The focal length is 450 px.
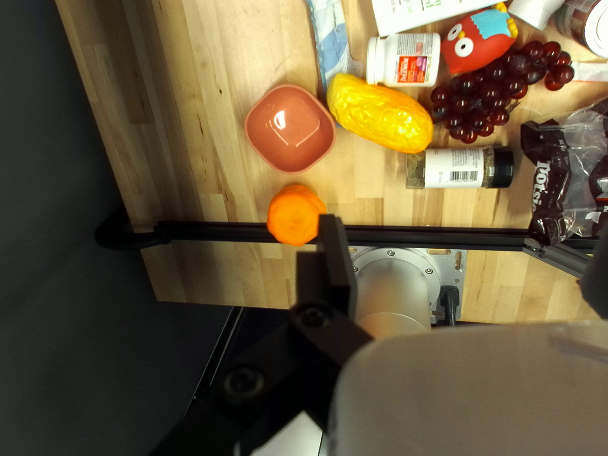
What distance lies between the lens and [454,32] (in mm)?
421

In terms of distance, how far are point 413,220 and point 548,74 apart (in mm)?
212

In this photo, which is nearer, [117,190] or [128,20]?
[128,20]

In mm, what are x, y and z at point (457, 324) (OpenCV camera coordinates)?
(215, 135, 640)

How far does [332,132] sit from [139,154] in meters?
0.265

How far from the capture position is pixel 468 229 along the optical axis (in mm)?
560

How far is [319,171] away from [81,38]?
0.322 m

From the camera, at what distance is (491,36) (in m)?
0.410

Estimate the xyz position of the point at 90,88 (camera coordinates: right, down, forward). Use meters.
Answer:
(-0.268, -0.175, 0.552)

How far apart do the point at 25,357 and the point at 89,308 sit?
0.114 m

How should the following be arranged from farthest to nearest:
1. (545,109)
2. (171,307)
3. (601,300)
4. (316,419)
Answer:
(171,307)
(545,109)
(601,300)
(316,419)

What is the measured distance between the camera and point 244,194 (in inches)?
23.40

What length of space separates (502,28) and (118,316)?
616mm

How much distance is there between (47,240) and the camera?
21.34 inches

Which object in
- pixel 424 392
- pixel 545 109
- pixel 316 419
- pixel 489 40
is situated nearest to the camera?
pixel 424 392

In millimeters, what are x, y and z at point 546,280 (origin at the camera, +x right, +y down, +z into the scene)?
(306, 66, 581)

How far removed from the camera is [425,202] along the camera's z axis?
0.553 meters

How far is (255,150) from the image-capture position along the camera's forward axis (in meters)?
0.523

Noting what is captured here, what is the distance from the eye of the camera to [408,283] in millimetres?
530

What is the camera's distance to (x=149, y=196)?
0.626 m

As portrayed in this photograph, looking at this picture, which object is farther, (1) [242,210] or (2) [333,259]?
(1) [242,210]

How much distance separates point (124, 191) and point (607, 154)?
577 millimetres

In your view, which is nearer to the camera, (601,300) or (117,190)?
(601,300)
